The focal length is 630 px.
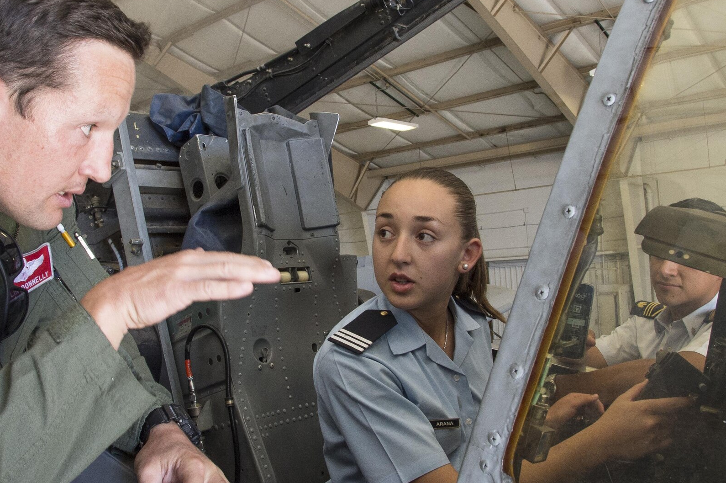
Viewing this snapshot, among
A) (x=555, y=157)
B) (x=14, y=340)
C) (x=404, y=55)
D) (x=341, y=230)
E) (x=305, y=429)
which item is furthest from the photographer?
(x=341, y=230)

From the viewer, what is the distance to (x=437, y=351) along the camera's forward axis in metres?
1.40

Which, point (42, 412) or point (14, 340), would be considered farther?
point (14, 340)

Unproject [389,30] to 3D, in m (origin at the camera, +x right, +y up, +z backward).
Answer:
(0.12, 0.97, -2.91)

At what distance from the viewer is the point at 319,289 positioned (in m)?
2.49

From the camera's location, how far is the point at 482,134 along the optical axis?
1068 centimetres

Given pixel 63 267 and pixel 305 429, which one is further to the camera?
pixel 305 429

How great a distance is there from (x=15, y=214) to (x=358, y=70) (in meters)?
2.25

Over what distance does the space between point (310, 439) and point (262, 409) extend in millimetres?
223

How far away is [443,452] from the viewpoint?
1.13 metres

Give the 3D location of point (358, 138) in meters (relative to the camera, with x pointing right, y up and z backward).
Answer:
(-0.09, 1.86, -11.48)

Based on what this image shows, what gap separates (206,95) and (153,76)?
6.47m

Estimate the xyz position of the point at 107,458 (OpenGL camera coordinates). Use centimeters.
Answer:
(-42, -35, -100)

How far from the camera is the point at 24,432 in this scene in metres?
0.72

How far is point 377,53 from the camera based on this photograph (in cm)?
301

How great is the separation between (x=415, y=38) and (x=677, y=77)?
717 cm

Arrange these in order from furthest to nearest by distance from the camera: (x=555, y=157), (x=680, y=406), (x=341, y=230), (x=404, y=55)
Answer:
(x=341, y=230), (x=555, y=157), (x=404, y=55), (x=680, y=406)

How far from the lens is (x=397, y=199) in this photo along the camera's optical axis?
1492mm

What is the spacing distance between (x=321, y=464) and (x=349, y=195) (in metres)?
10.4

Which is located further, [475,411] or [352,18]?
[352,18]

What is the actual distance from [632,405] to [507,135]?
33.6 ft

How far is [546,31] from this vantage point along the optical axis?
757cm

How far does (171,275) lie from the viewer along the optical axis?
792 millimetres
